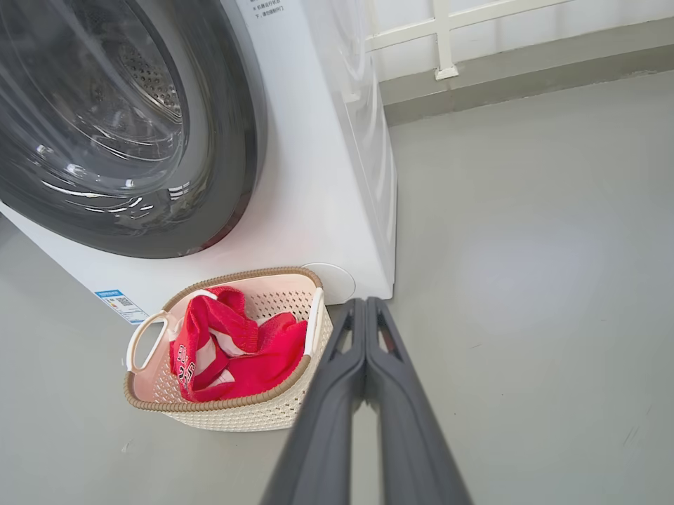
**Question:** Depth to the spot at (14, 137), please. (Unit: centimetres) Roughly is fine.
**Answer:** roughly 48 centimetres

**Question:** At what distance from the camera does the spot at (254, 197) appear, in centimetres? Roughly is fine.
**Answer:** roughly 49 centimetres

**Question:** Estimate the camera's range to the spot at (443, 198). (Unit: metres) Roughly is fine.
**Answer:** roughly 0.80 metres

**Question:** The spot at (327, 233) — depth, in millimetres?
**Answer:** roughly 520 millimetres

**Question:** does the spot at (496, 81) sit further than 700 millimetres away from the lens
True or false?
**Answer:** true

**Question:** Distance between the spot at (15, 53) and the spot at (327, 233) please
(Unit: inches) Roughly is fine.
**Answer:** roughly 18 inches

